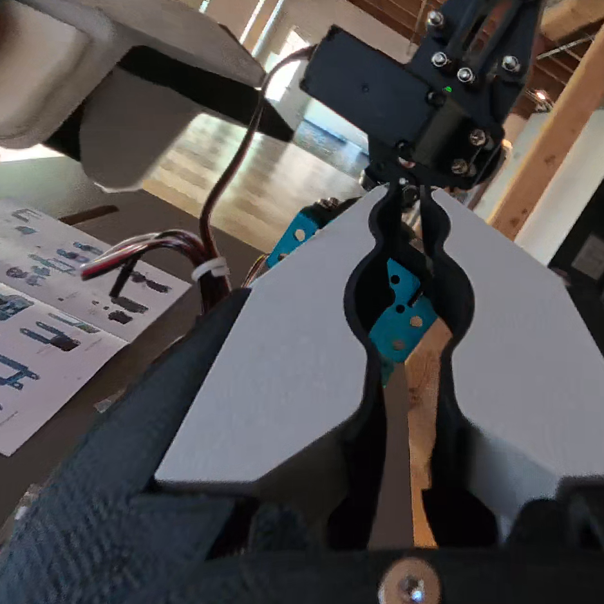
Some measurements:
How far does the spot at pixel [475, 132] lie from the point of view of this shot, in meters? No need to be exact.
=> about 0.14m
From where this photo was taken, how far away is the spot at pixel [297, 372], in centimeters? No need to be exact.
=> about 8cm
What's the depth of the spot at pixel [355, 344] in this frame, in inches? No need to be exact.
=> about 3in
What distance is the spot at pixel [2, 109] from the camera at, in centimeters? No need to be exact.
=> about 16cm
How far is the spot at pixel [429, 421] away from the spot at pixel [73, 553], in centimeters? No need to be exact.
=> about 329cm
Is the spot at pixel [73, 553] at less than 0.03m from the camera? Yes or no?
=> no
